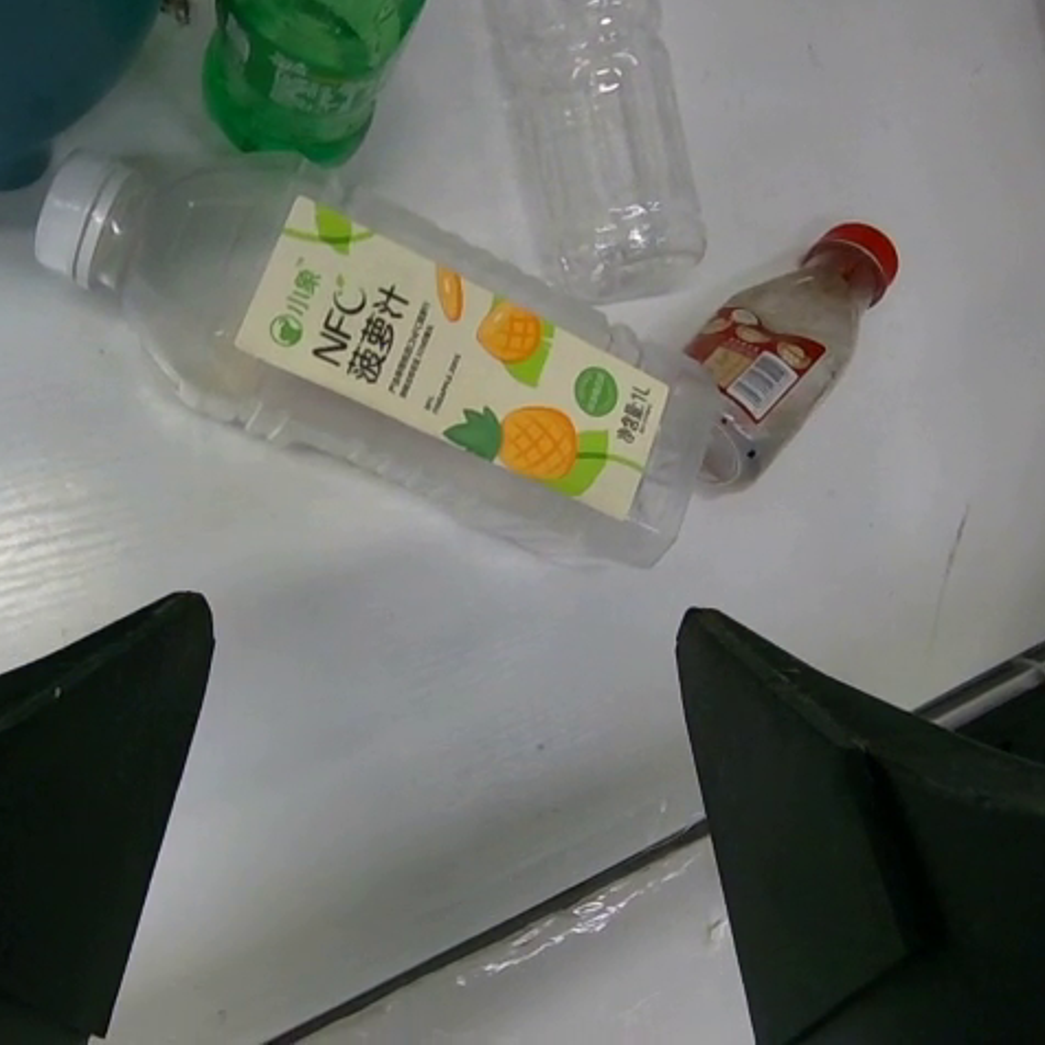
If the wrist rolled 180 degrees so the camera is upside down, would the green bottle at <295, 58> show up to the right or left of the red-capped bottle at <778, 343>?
Right
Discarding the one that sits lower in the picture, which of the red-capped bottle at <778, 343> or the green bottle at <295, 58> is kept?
The green bottle
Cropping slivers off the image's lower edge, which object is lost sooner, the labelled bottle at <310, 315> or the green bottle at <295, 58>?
The labelled bottle
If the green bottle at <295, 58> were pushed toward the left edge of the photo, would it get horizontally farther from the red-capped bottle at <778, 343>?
Yes
